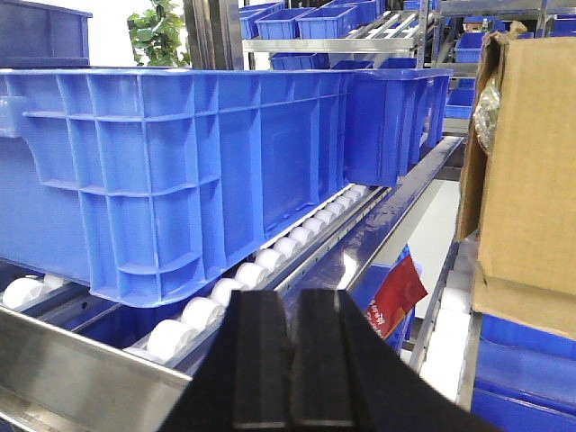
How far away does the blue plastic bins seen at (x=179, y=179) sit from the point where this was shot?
about 314mm
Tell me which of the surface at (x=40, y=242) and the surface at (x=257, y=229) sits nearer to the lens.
the surface at (x=40, y=242)
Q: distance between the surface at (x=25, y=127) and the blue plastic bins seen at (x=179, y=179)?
about 109mm
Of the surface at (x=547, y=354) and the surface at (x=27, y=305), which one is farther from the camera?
the surface at (x=547, y=354)
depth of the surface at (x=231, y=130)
about 360mm
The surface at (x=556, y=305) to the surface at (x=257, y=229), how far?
about 244mm
